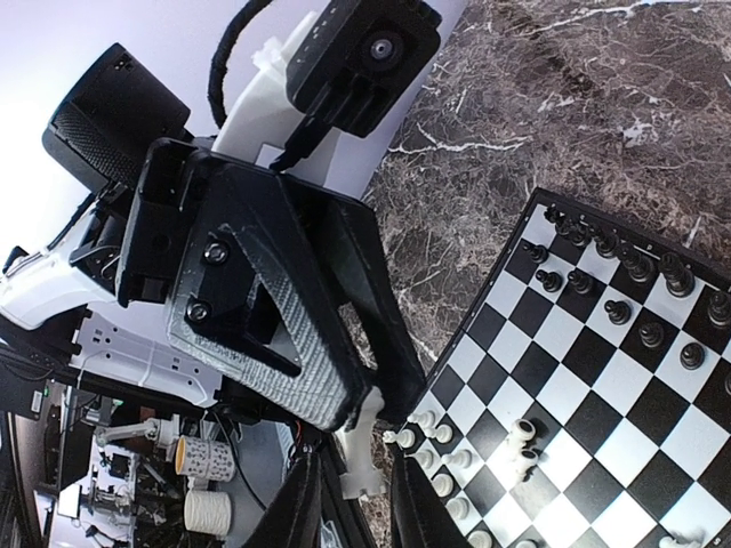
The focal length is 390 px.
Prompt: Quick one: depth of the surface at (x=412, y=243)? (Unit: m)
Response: Roughly 0.47 metres.

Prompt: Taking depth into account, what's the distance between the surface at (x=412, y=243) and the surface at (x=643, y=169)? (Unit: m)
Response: I'd say 0.28 metres.

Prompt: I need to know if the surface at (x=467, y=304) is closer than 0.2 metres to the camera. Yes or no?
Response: no

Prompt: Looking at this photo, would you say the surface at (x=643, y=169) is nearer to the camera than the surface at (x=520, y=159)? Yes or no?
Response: yes

